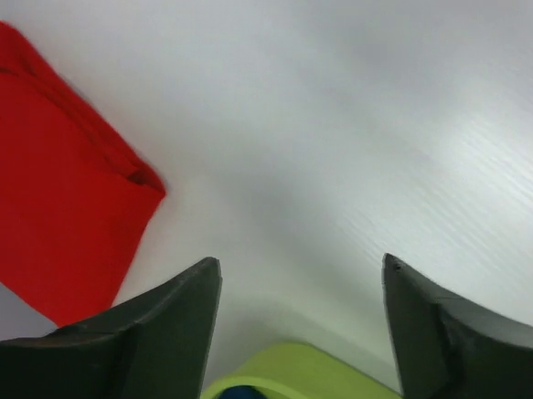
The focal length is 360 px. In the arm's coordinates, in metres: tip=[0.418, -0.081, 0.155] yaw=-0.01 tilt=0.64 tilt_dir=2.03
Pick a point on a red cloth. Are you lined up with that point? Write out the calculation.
Red cloth: pixel (79, 198)
Where the gripper would land if lowered vertically: (359, 192)
Offset right in the picture ≈ -0.274 m
Offset up in the picture ≈ -0.021 m
Picture right, in the arm's axes = (cos(yaw), sin(yaw)) = (cos(-0.01), sin(-0.01)) = (1.000, -0.010)
Picture up, in the arm's axes = (-sin(yaw), cos(yaw)) = (0.010, 1.000)
Move = offset right · picture right + offset up · picture up = -0.274 · (1.000, -0.010) + (-0.021) · (0.010, 1.000) = (-0.274, -0.018) m
New position = tip + move = (0.418, -0.081) + (-0.274, -0.018) = (0.144, -0.099) m
Length of the move = √((-0.274)² + (-0.018)²) = 0.275 m
Lined up (within 0.02 m)? 0.275 ≥ 0.02, so no
